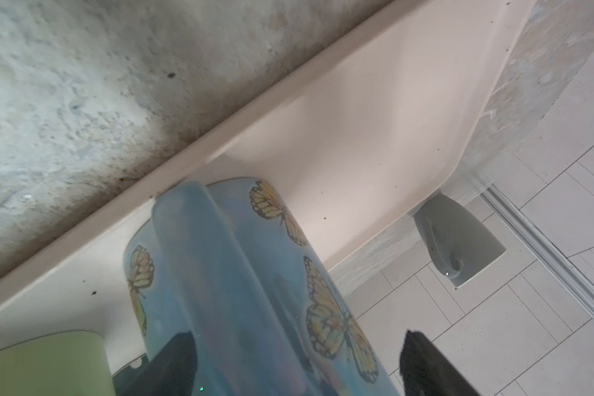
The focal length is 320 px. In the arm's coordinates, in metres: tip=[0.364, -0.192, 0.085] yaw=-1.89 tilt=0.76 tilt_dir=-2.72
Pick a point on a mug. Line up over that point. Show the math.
Mug: pixel (253, 306)
Going straight down, the gripper lands at: (297, 350)
Gap right in the image ≈ -0.005 m
Gap up in the image ≈ 0.002 m
Image right, in the arm's axes = (cos(yaw), sin(yaw)) = (cos(-1.89), sin(-1.89)) = (-0.314, -0.949)
Image up, in the arm's axes = (-sin(yaw), cos(yaw)) = (0.949, -0.314)
Move = gap right × image right + gap up × image up = -0.005 × (-0.314, -0.949) + 0.002 × (0.949, -0.314) = (0.003, 0.004) m
Target = tip + move = (0.364, -0.192) + (0.003, 0.004) = (0.367, -0.188) m
Distance to move = √(0.003² + 0.004²) = 0.005 m
Lined up to begin with (within 0.02 m)? 0.005 < 0.02, so yes
